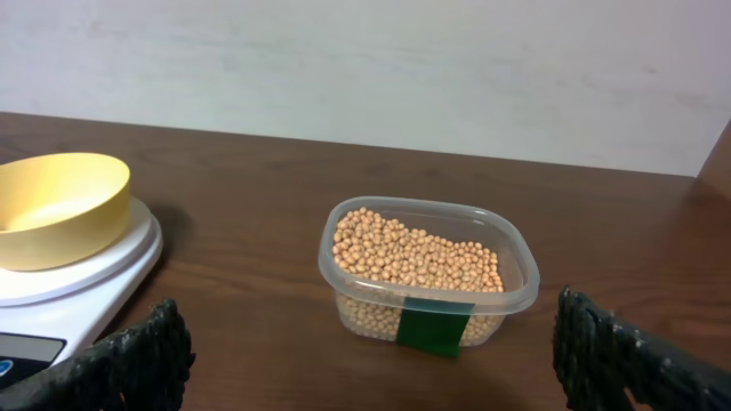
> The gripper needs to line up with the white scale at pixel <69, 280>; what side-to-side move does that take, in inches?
Left 8.4 in.
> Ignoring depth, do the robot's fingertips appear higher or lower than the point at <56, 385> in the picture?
Higher.
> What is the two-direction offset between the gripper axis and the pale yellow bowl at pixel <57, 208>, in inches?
Left 10.6 in, then down 2.6 in.
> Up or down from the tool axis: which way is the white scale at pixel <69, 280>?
Down.
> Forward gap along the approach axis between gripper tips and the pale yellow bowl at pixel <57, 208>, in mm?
219 mm.
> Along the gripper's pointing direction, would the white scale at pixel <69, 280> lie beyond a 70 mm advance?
Yes.
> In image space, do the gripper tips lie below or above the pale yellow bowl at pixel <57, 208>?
Below.
